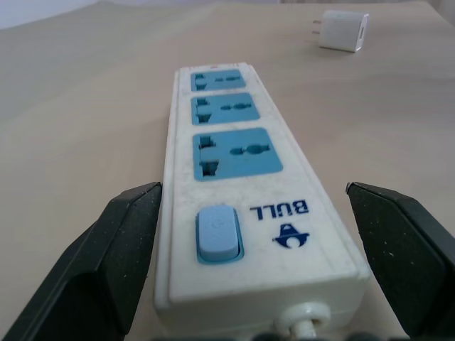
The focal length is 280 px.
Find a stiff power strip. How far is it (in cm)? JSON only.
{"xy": [258, 253], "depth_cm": 7.9}
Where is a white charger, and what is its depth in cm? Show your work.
Location: (343, 28)
Edges: (320, 27), (365, 33)
Size in pixels = √((365 - 320)² + (33 - 27)²) = 45 px
True size ≈ 4.8 cm
Distance = focal length · true size / size in pixels = 280 · 4.8 / 45 = 29.9 cm
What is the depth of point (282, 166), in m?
0.108
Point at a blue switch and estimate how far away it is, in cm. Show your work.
Location: (218, 237)
Edges: (196, 237), (240, 231)
Size in pixels = √((240 - 196)² + (237 - 231)²) = 44 px
True size ≈ 1.3 cm
Distance = focal length · true size / size in pixels = 280 · 1.3 / 44 = 8.3 cm
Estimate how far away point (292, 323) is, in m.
0.075
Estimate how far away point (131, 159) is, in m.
0.185
